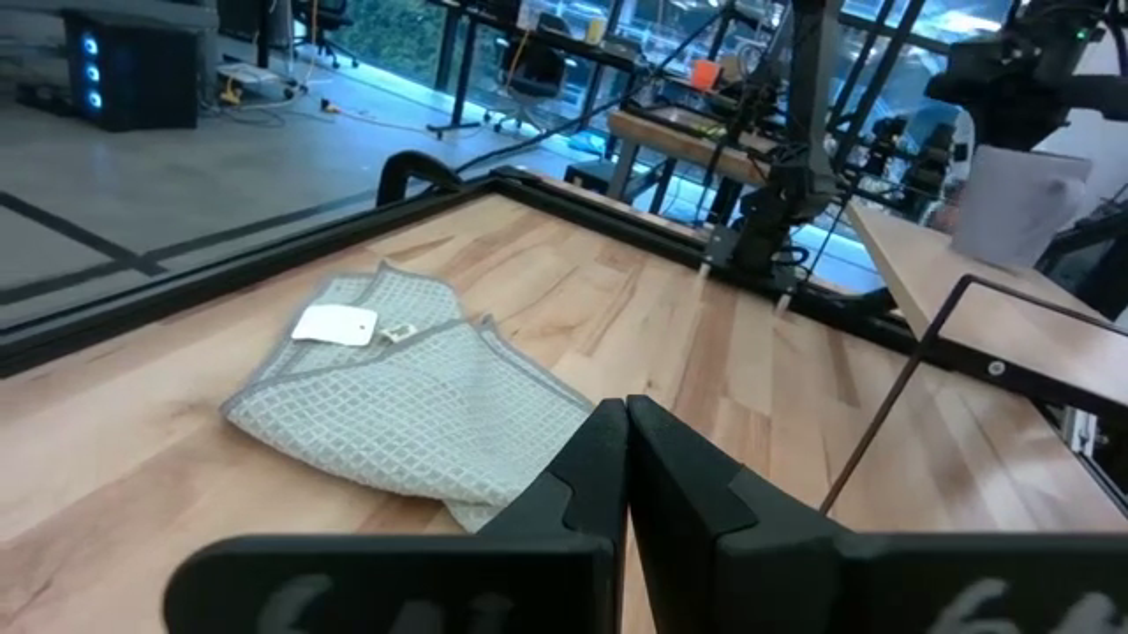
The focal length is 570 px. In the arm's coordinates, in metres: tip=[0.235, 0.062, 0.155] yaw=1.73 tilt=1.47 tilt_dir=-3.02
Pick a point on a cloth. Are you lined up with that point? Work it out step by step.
Cloth: at (432, 416)
Spot straight below the gripper: below the image
Error right in the image ≈ -0.047 m
Error up in the image ≈ 0.173 m
Image right, in the arm's axes = (cos(yaw), sin(yaw)) = (cos(1.73), sin(1.73)) = (-0.159, 0.987)
Image up, in the arm's axes = (-sin(yaw), cos(yaw)) = (-0.987, -0.159)
Move = error right × image right + error up × image up = -0.047 × (-0.159, 0.987) + 0.173 × (-0.987, -0.159) = (-0.163, -0.074) m
New position = tip + move = (0.235, 0.062) + (-0.163, -0.074) = (0.072, -0.012) m
Distance to move = √((-0.163)² + (-0.074)²) = 0.179 m
Lined up (within 0.02 m)? 0.179 ≥ 0.02, so no
